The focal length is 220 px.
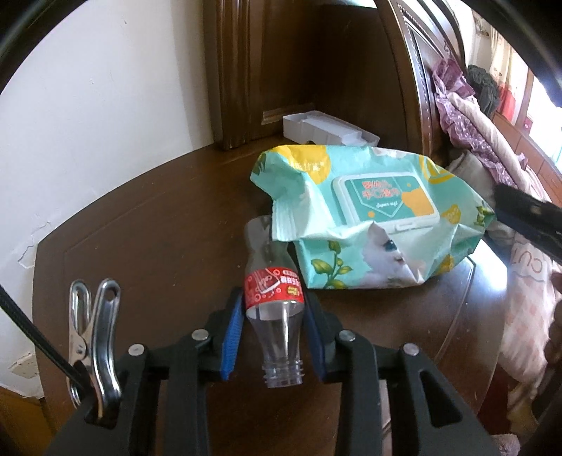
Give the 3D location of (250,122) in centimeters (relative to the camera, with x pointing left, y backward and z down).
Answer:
(2.6, -23.7, -14.4)

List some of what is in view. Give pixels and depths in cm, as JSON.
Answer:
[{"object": "bottle", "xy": [273, 302], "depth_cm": 9.7}]

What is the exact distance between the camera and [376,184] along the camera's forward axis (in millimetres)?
163

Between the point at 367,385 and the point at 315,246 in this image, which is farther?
the point at 315,246

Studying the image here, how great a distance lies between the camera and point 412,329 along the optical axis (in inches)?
4.48

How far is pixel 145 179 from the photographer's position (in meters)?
0.213

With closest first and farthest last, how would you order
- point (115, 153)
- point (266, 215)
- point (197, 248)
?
1. point (266, 215)
2. point (197, 248)
3. point (115, 153)

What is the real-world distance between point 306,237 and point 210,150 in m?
0.209

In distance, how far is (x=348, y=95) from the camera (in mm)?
237

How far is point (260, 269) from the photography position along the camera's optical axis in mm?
109

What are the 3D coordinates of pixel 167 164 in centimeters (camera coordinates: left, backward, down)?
(12.9, -23.1, -9.3)

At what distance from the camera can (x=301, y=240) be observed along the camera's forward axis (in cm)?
10.0

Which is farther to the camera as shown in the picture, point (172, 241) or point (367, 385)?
point (172, 241)

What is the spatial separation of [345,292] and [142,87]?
26.9 cm

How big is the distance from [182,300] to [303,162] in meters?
0.139

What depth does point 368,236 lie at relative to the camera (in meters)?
0.116

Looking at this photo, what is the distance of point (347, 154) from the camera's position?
0.179 metres

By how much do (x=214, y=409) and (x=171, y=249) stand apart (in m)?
0.117
